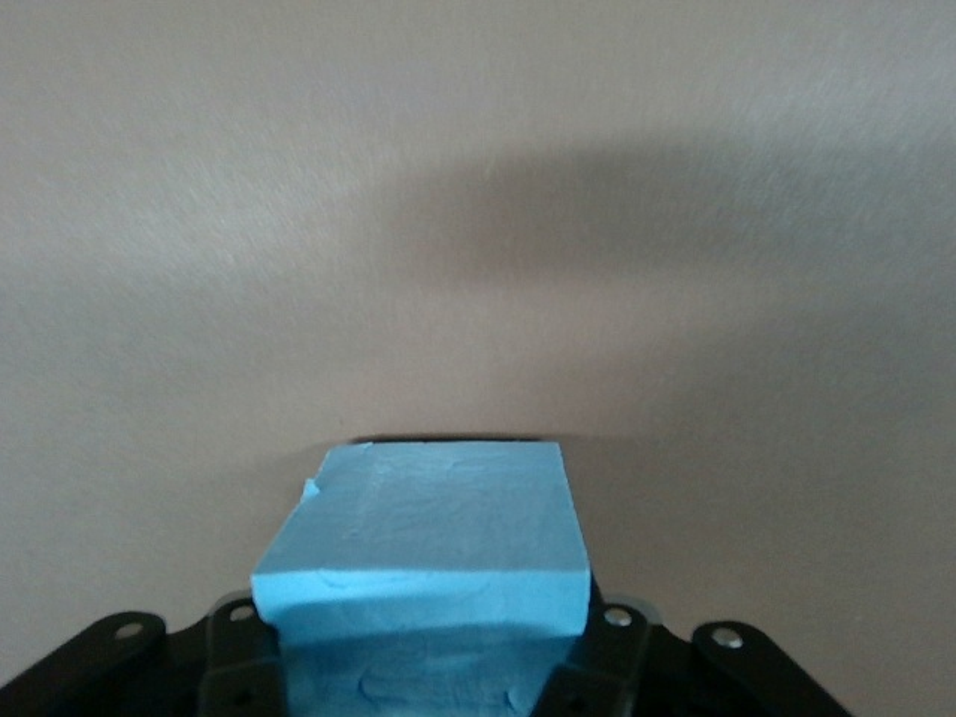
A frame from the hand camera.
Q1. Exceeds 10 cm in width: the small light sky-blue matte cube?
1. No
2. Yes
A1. 1

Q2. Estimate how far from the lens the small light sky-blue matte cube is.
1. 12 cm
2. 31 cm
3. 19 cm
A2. 1

